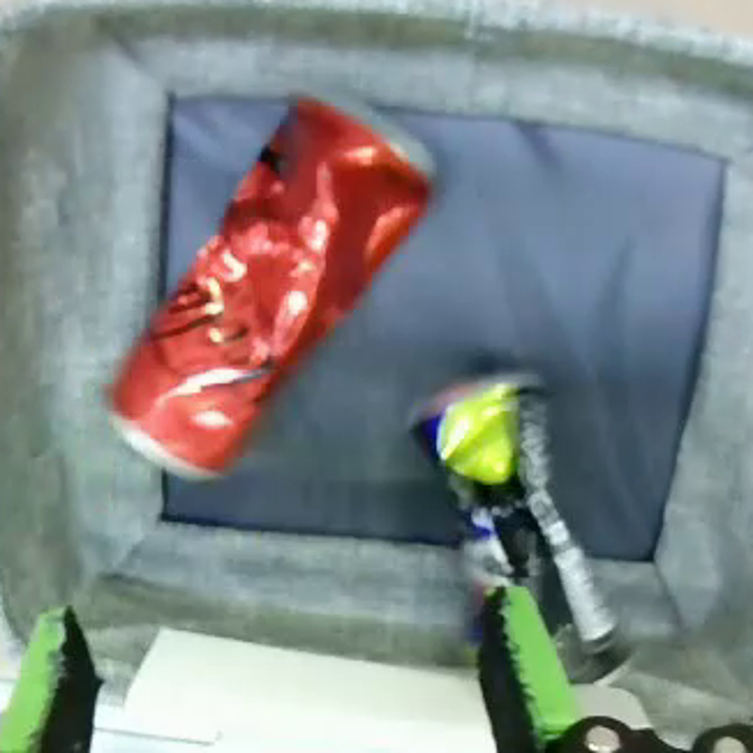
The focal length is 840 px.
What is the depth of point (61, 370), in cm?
29.4
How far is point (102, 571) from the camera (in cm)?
33.1
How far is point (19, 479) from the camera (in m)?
0.28
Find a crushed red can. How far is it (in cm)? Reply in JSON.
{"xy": [336, 190], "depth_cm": 23.2}
